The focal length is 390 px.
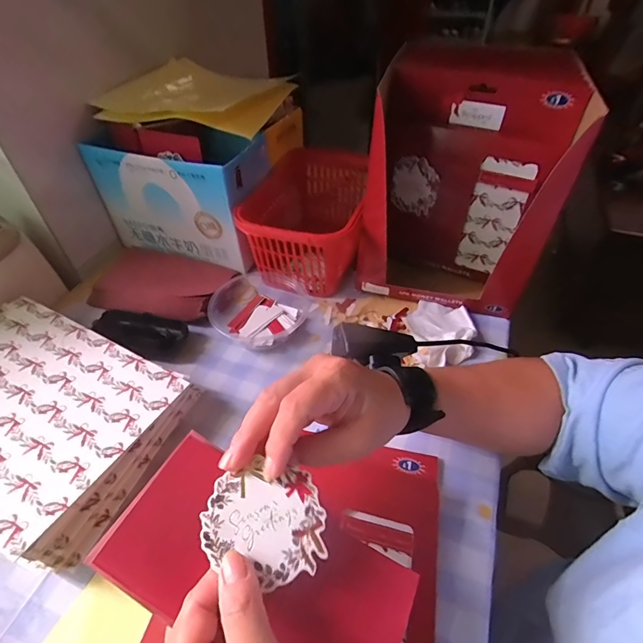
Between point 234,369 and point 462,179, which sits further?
point 462,179

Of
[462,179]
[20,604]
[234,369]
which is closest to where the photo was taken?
[20,604]

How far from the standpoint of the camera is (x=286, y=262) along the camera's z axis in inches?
19.64

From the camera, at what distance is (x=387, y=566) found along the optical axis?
0.813 feet

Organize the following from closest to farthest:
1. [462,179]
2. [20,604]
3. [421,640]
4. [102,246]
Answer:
[421,640] → [20,604] → [462,179] → [102,246]

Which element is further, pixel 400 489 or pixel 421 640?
pixel 400 489

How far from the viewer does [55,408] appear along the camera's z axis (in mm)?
362

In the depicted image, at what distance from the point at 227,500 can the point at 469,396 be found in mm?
201

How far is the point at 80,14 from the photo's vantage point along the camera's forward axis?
48.4 centimetres

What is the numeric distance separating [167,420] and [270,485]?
0.614 feet

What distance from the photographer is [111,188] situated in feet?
1.78

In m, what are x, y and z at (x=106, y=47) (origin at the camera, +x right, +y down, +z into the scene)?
(-0.287, -0.365, 0.526)

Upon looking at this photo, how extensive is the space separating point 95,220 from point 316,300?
1.134ft

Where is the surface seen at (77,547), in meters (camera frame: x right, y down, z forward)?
(-0.190, 0.176, 0.307)

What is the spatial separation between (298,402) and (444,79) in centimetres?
37.1

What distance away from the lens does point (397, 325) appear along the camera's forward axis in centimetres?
47.9

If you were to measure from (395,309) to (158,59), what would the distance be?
525mm

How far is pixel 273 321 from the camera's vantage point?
18.77 inches

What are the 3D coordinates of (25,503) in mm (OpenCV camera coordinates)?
(-225, 138, 300)

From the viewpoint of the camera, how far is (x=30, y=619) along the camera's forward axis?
294mm

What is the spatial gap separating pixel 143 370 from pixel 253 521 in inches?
8.65

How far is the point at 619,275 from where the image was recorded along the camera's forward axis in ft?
4.11

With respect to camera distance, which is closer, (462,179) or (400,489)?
(400,489)
